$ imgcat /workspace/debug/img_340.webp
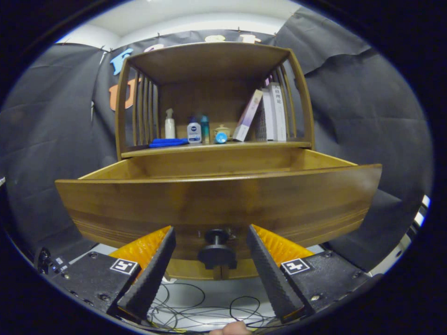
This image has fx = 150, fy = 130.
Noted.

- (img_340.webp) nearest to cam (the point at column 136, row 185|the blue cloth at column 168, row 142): point at column 136, row 185
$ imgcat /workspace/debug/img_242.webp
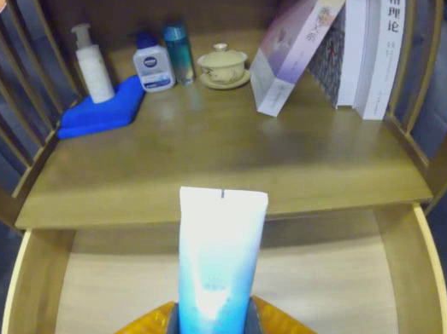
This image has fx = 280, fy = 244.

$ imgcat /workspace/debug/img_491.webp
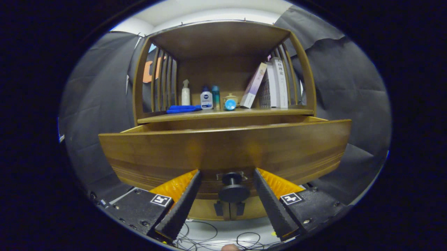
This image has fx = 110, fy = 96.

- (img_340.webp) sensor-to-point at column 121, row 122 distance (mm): 332
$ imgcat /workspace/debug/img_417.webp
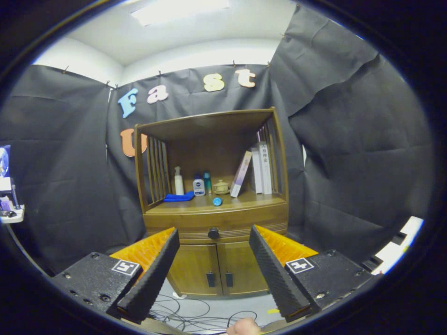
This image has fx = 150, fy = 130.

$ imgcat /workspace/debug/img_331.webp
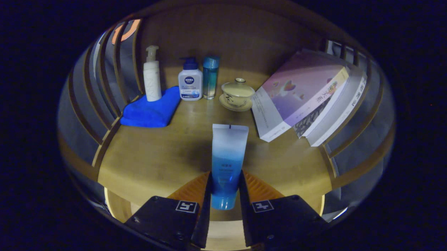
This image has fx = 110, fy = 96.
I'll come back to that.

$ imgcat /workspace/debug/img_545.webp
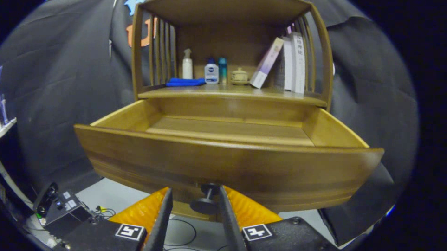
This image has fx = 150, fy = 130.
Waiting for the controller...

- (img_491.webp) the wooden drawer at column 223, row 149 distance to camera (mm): 137
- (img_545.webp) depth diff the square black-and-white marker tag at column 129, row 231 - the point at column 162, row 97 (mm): -323
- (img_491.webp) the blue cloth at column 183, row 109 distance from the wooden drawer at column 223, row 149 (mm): 385
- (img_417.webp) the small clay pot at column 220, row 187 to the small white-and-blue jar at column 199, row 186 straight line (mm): 118
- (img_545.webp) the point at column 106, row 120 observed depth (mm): 244
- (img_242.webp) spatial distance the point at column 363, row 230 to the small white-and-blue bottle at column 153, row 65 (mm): 461
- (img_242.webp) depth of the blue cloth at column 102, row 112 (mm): 416
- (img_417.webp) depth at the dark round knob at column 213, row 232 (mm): 451
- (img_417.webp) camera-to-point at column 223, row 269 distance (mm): 473
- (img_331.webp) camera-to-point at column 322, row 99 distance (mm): 130
